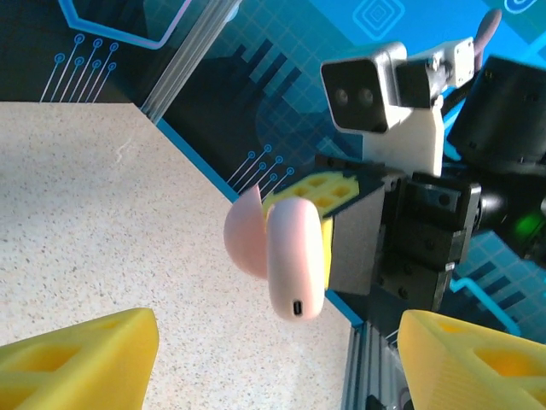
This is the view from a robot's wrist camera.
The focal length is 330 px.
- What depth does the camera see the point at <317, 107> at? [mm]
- Roughly 707 millimeters
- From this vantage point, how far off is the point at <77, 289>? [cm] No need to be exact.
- Roughly 37 centimeters
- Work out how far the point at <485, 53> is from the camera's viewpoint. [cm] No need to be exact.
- Roughly 59 centimeters
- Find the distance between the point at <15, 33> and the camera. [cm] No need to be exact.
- Roughly 43 centimeters
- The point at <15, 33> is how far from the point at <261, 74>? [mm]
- Roughly 430 millimeters
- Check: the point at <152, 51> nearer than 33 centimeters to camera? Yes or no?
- No
